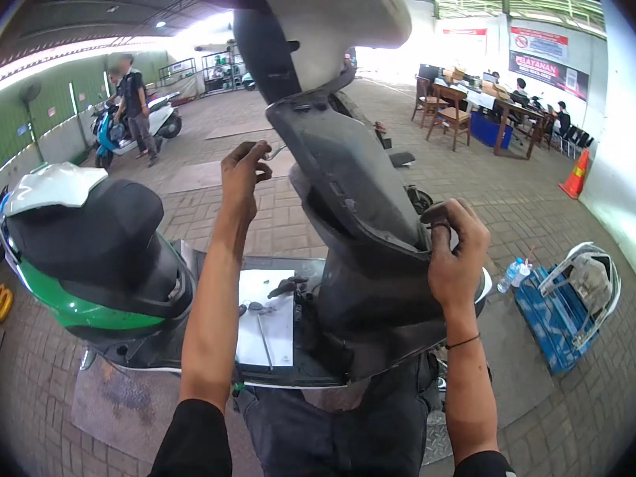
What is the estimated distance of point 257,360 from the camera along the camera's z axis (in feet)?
1.639

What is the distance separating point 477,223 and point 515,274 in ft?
3.824

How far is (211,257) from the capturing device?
12.48 inches

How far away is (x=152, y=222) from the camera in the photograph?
49.6 centimetres

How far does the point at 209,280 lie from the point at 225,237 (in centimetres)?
6.5

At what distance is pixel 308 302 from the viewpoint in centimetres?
65.5

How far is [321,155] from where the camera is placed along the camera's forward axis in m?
0.208

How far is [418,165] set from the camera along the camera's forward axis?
2.121 m

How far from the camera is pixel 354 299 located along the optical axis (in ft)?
1.488

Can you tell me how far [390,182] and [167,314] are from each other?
59.9 cm

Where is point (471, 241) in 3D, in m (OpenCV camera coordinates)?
(0.158, 0.003, 0.217)

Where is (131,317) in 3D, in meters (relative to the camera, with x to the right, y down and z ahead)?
(-0.463, 0.197, 0.452)

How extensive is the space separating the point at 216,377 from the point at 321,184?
0.908 feet

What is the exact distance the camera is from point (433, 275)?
235mm

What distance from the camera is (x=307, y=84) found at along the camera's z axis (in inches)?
9.51

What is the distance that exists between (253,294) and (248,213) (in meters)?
0.343

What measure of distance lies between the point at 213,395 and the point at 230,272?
7.02 inches

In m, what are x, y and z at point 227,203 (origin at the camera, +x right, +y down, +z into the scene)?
(-0.129, -0.050, 0.331)
